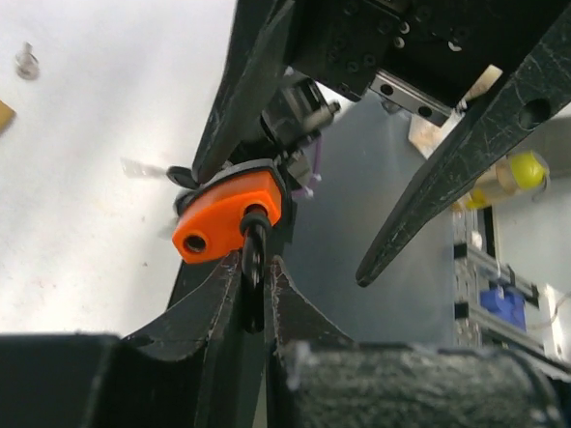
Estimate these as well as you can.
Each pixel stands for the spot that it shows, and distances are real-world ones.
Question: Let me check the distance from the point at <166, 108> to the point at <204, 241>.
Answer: 15.8 in

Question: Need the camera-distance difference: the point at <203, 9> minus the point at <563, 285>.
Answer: -58.4 in

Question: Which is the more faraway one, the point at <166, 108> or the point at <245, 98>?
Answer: the point at <166, 108>

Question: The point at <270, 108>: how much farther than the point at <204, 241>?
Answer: 12.1 in

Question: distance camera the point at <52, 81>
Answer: 17.3 in

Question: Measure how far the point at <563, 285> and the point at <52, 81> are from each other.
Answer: 93.0 in

